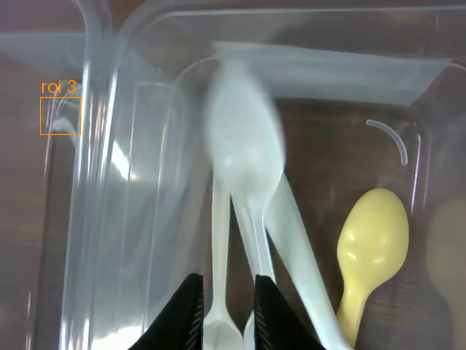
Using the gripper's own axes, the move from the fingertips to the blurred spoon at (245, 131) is 0.9 centimetres to the right, 1.9 centimetres up and 10.1 centimetres forward.
